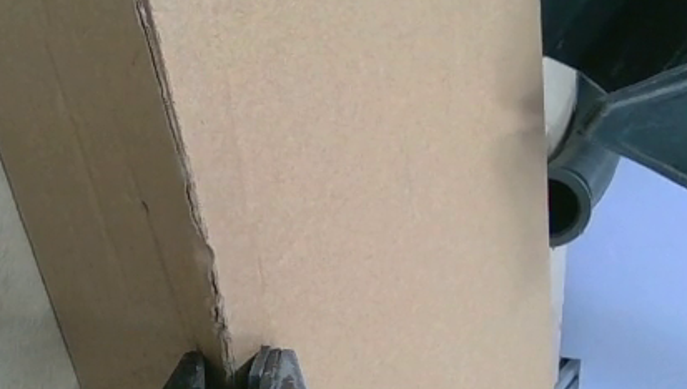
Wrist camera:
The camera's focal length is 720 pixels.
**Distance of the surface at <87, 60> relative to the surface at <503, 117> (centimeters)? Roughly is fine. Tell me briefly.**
16 cm

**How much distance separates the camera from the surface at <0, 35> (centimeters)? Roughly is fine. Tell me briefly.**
That's 13 cm.

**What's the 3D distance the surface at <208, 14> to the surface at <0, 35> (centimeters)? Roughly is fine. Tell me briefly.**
Somewhere around 4 cm.

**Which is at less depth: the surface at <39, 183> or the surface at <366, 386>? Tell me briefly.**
Looks like the surface at <39, 183>.

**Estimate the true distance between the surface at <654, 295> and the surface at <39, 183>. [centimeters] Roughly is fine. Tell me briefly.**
Around 69 cm.

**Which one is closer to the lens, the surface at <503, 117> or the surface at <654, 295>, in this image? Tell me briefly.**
The surface at <503, 117> is closer.

